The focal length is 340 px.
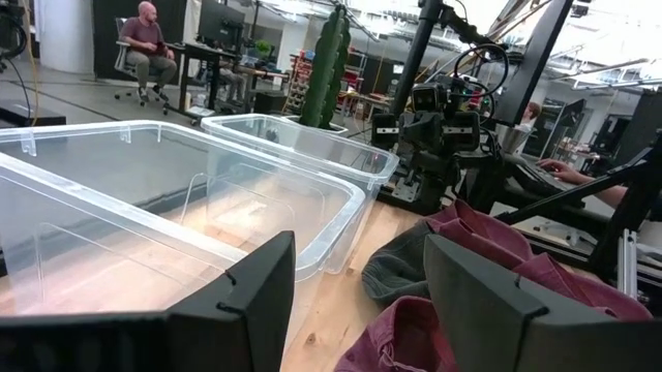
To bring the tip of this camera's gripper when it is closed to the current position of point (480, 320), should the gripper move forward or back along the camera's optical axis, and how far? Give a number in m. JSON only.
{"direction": "back", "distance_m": 0.034}

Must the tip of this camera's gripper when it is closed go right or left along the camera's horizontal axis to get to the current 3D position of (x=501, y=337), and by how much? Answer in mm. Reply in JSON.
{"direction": "right", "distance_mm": 24}

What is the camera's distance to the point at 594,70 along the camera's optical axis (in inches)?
153.92

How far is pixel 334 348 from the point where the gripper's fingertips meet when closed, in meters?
0.21

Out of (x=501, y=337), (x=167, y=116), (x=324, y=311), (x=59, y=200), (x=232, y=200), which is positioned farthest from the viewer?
(x=167, y=116)

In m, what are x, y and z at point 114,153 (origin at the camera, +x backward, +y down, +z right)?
(-0.358, -0.039, -0.237)

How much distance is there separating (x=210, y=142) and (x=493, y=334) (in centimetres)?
41.6

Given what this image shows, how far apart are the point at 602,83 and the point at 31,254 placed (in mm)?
5161

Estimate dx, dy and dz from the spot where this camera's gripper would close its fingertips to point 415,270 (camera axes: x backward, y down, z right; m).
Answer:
(-0.310, 0.082, 0.092)

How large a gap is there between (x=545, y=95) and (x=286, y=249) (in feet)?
16.46

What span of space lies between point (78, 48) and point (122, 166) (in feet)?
16.08

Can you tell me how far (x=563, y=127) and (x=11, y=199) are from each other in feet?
15.48

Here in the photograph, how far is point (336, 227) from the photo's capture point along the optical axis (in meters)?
0.23

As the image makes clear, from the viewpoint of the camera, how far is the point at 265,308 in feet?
0.23

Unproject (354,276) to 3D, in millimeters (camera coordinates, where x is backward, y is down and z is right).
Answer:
(-381, 99, 23)

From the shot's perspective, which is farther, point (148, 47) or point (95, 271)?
point (148, 47)

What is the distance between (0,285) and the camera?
27.6cm

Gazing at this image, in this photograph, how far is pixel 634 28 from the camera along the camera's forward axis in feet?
12.06

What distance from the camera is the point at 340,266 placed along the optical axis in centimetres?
39.4

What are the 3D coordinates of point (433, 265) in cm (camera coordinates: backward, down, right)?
(-9.8, 2.2, 2.9)

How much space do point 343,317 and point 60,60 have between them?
17.003 ft

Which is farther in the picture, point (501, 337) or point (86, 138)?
point (86, 138)

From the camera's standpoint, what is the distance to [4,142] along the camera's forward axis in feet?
0.88

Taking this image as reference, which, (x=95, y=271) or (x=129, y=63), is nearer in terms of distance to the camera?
(x=95, y=271)

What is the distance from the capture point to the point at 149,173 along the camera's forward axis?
414 mm

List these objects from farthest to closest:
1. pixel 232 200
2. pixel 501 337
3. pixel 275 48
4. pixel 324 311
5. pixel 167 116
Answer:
pixel 275 48 > pixel 167 116 > pixel 232 200 > pixel 324 311 > pixel 501 337

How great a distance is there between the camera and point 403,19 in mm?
3929
